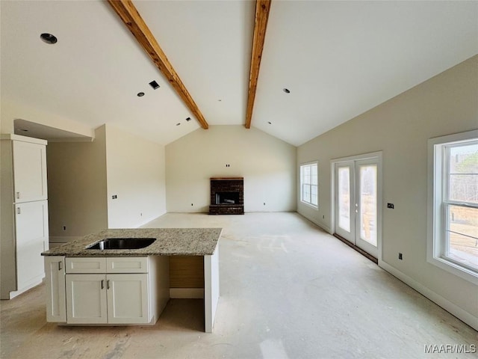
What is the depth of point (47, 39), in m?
2.396
